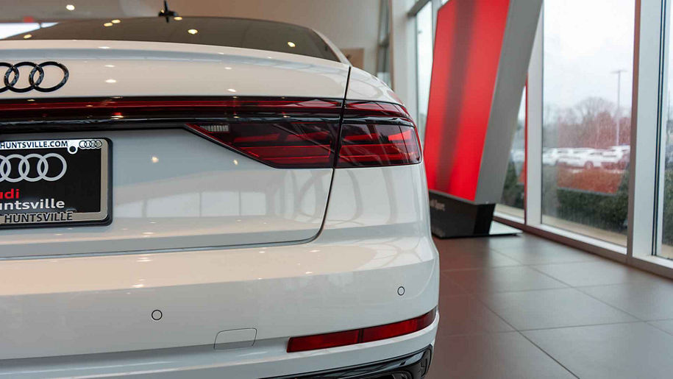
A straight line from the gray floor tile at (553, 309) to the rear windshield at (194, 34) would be 187 cm long.
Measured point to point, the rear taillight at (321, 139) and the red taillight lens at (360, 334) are 44 cm apart.
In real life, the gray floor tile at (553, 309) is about 64 cm long.
